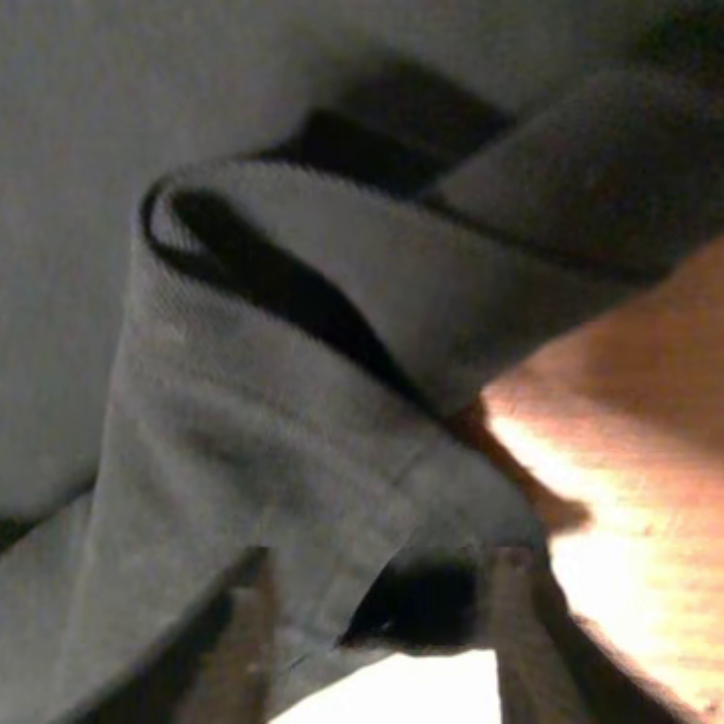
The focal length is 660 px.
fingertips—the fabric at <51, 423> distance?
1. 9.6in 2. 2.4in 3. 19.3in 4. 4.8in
4
